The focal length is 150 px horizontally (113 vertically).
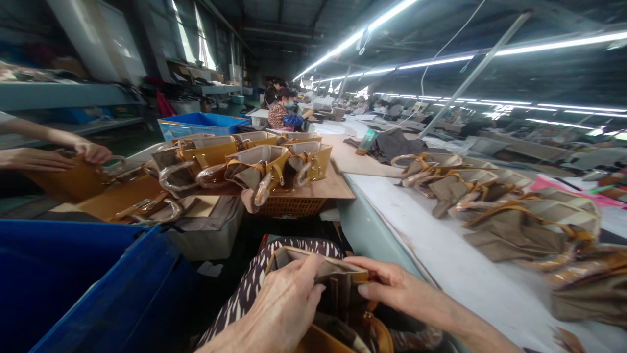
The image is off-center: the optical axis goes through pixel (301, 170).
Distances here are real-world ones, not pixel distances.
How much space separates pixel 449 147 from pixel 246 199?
2.16 meters

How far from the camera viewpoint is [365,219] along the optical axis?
513 mm

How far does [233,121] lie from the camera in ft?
5.22

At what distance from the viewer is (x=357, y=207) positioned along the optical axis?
57.3cm

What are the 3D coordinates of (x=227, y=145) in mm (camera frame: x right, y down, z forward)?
(-243, -108, 501)

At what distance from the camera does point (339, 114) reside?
7.078 ft

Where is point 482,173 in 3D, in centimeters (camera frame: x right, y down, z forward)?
(72.8, 1.4, 60.7)

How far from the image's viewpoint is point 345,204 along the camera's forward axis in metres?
0.70

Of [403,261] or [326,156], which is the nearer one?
[403,261]

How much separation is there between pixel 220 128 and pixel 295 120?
76.1cm

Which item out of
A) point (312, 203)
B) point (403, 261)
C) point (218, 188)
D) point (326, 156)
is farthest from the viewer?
point (312, 203)

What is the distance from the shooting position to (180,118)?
1552 mm

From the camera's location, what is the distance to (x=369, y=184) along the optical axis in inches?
26.89

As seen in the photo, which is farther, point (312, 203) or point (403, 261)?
point (312, 203)

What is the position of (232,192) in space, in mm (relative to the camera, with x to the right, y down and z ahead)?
(-251, 106, 552)

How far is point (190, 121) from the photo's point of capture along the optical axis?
157.7 cm

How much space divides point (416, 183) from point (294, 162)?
512mm

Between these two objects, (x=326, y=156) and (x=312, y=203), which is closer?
(x=326, y=156)

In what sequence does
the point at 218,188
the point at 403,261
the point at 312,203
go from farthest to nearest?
the point at 312,203 → the point at 218,188 → the point at 403,261

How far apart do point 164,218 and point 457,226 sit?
96.7cm

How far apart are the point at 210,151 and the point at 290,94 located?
1532 millimetres

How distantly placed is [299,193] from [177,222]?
0.42m

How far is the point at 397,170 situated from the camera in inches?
33.35
